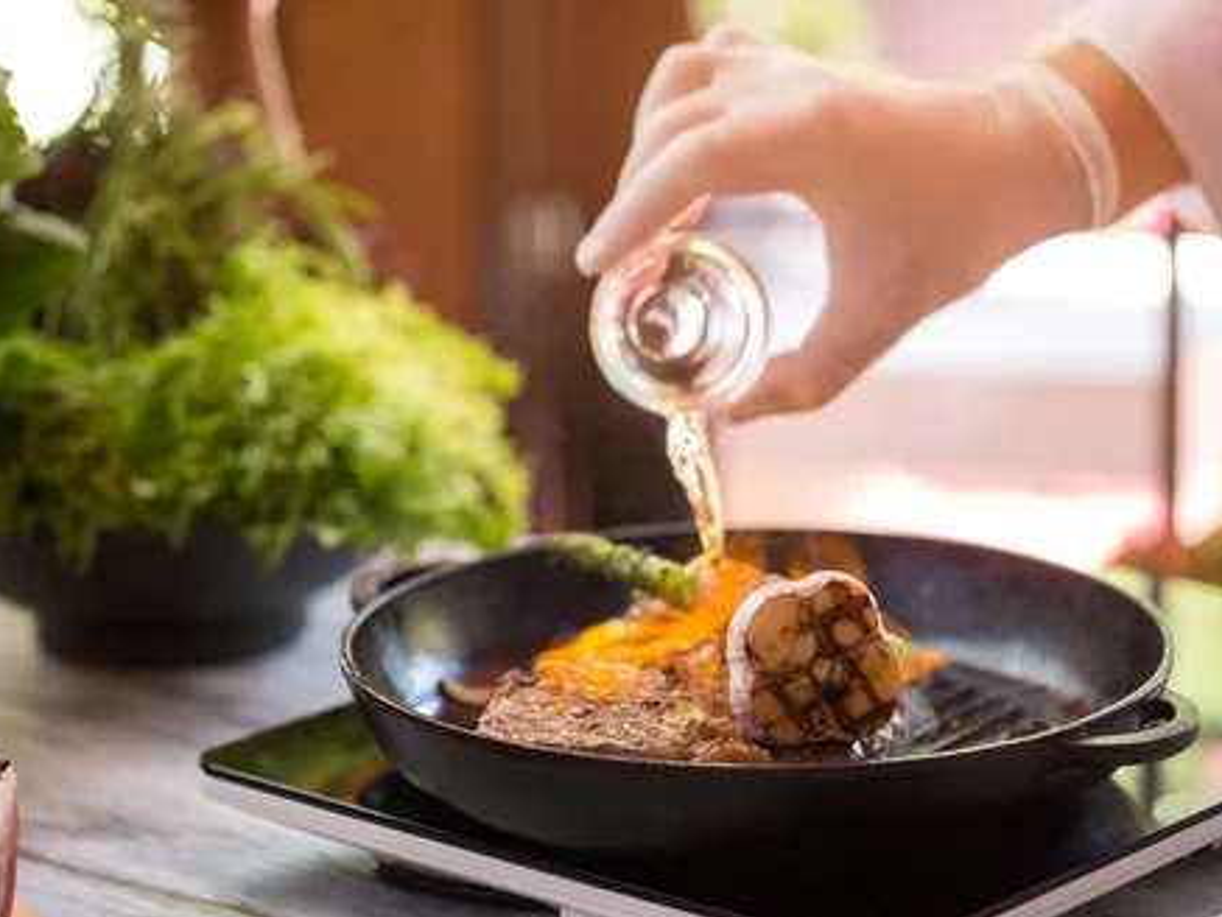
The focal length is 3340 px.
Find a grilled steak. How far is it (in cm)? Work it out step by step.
Location: (624, 711)
Edges: (487, 705), (764, 750)
Span in the image = √((764 − 487)² + (750 − 705)²) = 281 px
Actual span ≈ 9.1 cm
Distance = focal length × actual span ÷ span in the image = 3340 × 9.1 ÷ 281 = 108.2 cm
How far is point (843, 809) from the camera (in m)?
0.999
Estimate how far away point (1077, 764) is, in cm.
101.1
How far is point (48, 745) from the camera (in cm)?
130.2
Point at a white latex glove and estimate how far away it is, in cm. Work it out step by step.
Location: (862, 185)
Edges: (622, 174), (1114, 197)
Span in the image = √((1114 − 622)² + (197 − 174)²) = 493 px
Actual span ≈ 18.2 cm
Distance = focal length × actual span ÷ span in the image = 3340 × 18.2 ÷ 493 = 123.3 cm
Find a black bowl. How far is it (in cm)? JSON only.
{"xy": [149, 594], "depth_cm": 138.1}
